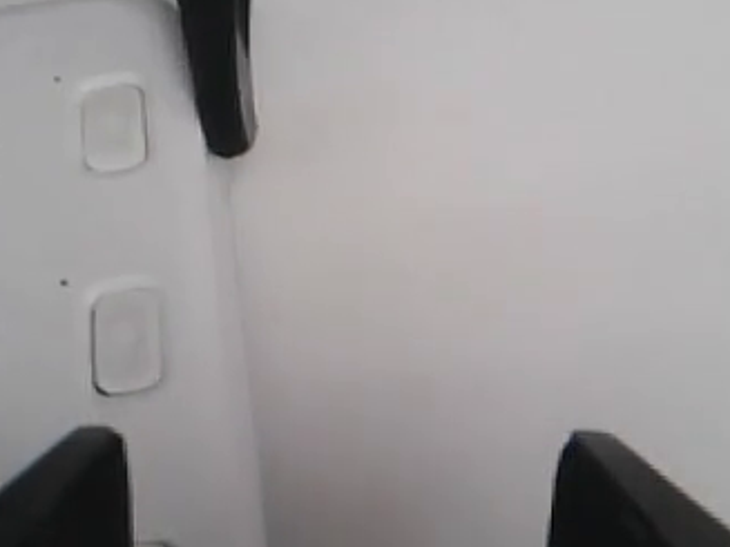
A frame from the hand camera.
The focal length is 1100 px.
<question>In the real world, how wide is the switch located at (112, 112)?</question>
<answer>1.1 cm.</answer>
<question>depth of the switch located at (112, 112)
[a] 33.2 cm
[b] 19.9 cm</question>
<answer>[b] 19.9 cm</answer>
